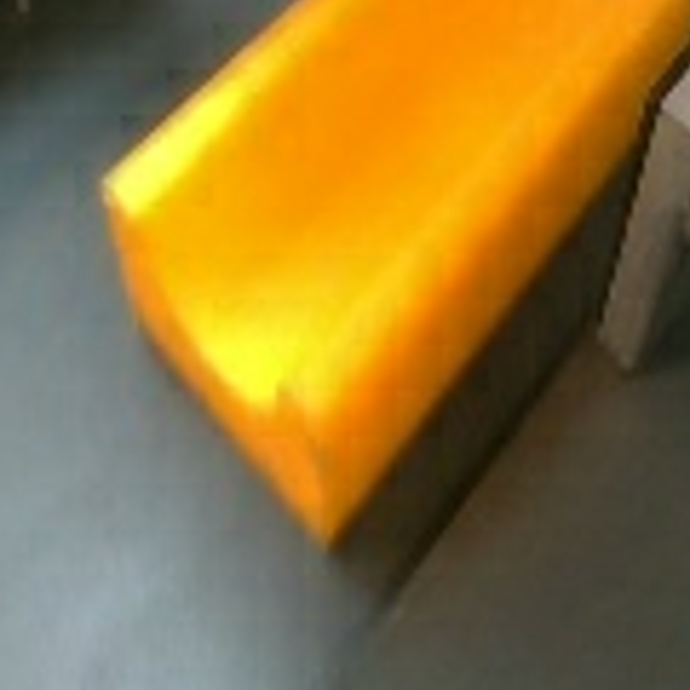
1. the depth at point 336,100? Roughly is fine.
The depth is 15 centimetres.
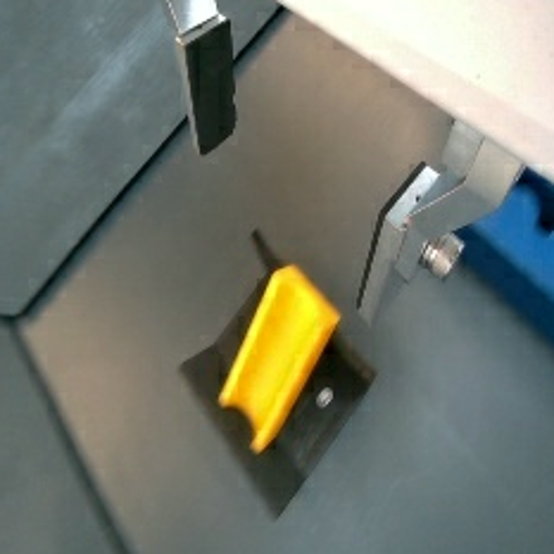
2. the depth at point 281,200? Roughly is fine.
The depth is 37 centimetres.
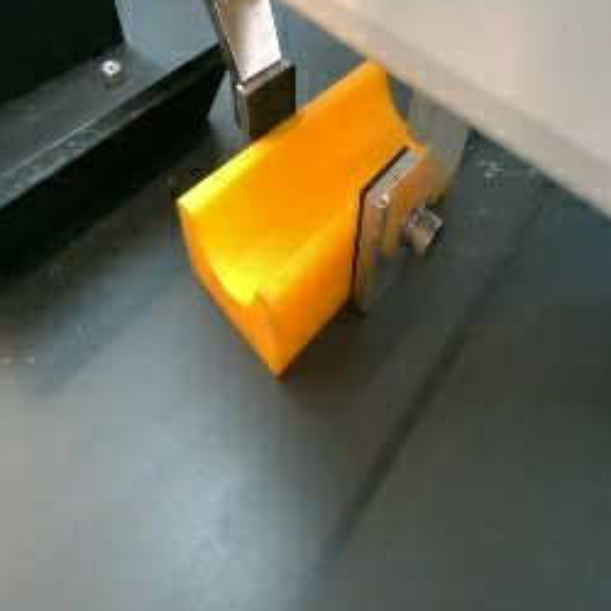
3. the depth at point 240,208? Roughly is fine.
The depth is 13 centimetres.
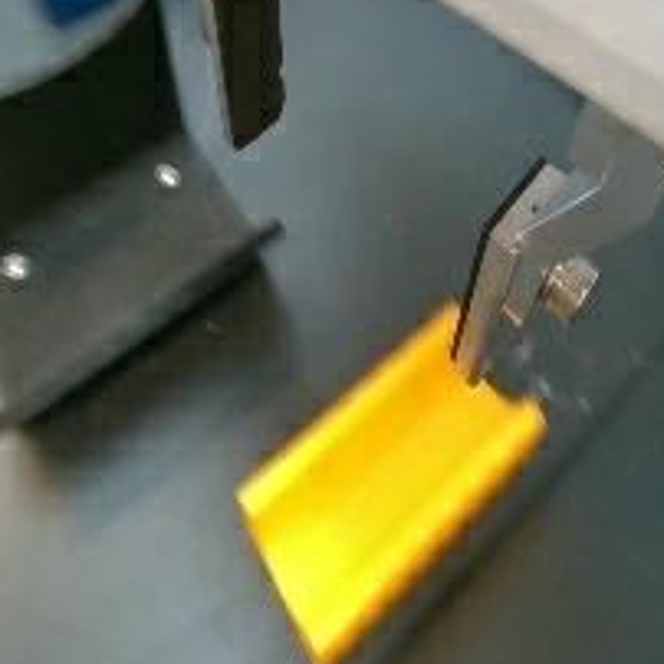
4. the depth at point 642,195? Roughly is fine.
The depth is 9 centimetres.
